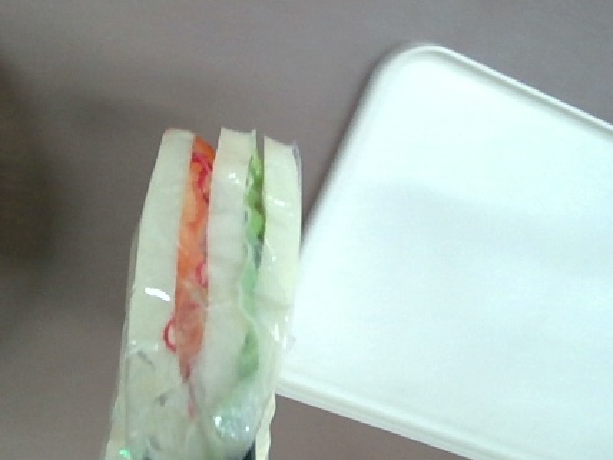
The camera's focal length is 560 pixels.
The sandwich at (x=211, y=300) has a depth from the camera of 134 millimeters.
The spot at pixel (x=335, y=353) has a depth from the camera of 420 millimeters.
The spot at pixel (x=237, y=396) has a depth from the camera of 128 millimeters.
The spot at pixel (x=464, y=139) has a depth from the camera of 379 millimeters.
The spot at pixel (x=480, y=293) has a depth from the camera of 413 millimeters.
The spot at pixel (x=89, y=330) has a depth from the camera of 403 millimeters.
